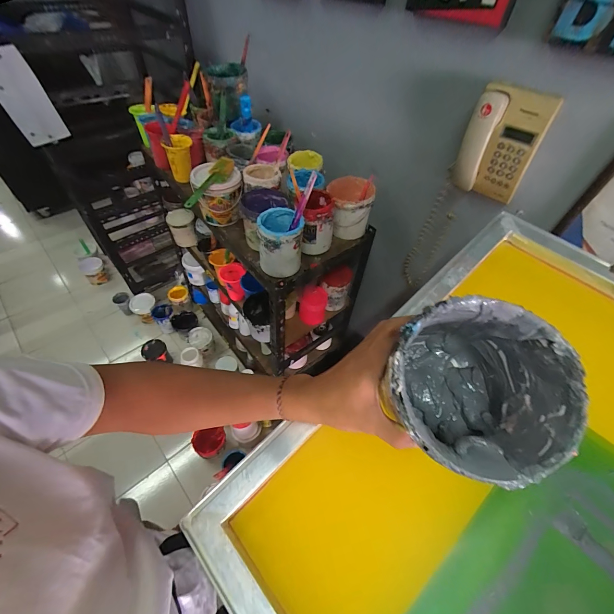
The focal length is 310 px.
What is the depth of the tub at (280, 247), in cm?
71.8
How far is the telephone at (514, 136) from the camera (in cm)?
58.1
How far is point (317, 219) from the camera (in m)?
0.730
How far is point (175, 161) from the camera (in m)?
0.902
